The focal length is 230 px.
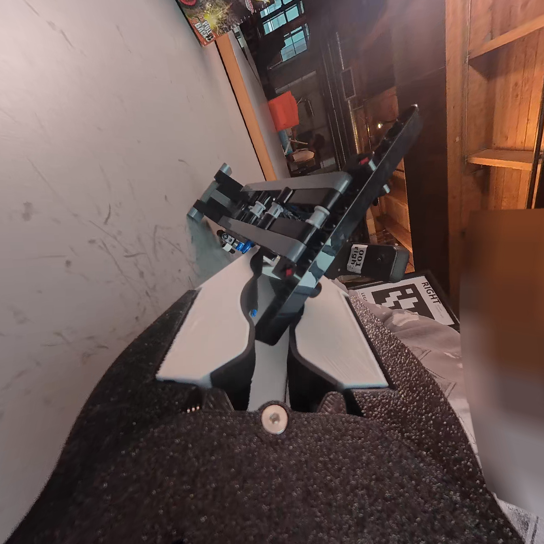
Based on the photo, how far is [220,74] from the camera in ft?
1.616

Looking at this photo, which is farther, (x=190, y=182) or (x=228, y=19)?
(x=228, y=19)

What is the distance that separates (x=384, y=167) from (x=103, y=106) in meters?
0.171

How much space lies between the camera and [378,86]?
427.5cm

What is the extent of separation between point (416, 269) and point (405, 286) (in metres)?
4.337

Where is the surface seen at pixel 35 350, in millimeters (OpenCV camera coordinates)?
(-83, 27, 80)

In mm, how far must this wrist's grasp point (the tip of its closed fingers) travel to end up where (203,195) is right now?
99

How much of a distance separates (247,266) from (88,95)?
141mm

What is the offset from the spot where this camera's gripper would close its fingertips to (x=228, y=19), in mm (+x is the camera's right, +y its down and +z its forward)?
(-72, -406, 227)

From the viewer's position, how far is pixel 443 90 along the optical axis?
122.39 inches

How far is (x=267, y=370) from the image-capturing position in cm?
27.9

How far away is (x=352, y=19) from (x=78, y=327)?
5.890m

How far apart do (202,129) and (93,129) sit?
20.0cm

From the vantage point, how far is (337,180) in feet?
0.309

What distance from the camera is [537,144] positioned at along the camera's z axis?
7.367ft

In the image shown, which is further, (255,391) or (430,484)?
(255,391)

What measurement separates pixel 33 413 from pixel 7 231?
0.063 m

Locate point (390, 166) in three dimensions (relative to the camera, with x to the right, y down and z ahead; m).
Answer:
(0.047, -0.042, 0.090)

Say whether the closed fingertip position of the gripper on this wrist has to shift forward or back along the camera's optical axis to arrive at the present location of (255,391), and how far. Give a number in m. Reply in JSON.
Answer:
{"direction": "forward", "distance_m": 0.080}

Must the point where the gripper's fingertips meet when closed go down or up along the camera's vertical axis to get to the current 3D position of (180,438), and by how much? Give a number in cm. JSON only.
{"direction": "down", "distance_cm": 5.0}

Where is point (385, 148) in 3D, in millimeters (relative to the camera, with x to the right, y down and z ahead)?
(45, -48, 90)

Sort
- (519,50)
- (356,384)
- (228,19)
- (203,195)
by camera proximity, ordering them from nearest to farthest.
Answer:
(356,384)
(203,195)
(228,19)
(519,50)

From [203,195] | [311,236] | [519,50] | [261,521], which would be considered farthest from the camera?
[519,50]

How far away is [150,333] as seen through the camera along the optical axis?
0.077 m

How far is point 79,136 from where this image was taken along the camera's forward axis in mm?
121

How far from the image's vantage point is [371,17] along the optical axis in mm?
3661

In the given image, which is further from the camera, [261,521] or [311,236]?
[311,236]
